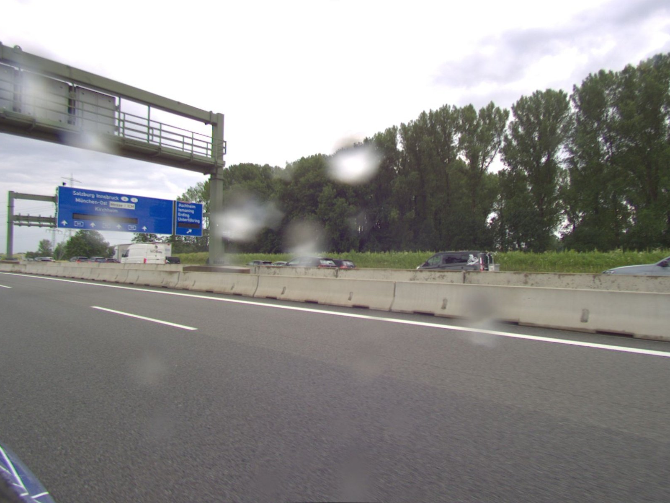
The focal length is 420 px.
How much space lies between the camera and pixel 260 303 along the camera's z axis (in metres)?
13.5

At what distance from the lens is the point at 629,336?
24.5 ft

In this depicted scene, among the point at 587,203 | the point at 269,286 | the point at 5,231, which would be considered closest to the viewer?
the point at 269,286

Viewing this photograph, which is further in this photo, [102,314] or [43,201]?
[43,201]

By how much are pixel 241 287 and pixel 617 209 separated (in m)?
82.8

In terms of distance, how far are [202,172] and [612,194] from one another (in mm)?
76480

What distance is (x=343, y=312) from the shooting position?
11.2 m

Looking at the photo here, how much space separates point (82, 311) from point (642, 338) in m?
13.3

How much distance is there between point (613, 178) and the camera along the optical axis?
74406mm

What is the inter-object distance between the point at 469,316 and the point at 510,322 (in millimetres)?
856

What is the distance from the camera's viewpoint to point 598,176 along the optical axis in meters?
74.8

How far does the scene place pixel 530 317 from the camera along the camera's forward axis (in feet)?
28.3

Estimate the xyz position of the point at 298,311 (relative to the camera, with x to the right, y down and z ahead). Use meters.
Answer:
(-0.97, 1.55, 11.20)

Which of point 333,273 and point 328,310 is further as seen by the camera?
point 333,273

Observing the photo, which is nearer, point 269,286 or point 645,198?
point 269,286

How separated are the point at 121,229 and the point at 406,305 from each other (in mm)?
62904

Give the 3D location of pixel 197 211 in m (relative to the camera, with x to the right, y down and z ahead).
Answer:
(-23.85, -6.77, 72.63)

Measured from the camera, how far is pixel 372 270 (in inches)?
677

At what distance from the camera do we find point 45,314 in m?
11.1

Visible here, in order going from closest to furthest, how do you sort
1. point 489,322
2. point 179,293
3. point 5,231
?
1. point 489,322
2. point 179,293
3. point 5,231

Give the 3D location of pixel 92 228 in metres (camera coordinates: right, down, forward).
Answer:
(-35.00, -3.23, 60.39)

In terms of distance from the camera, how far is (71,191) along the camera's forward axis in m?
58.6

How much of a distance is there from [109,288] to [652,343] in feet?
73.3
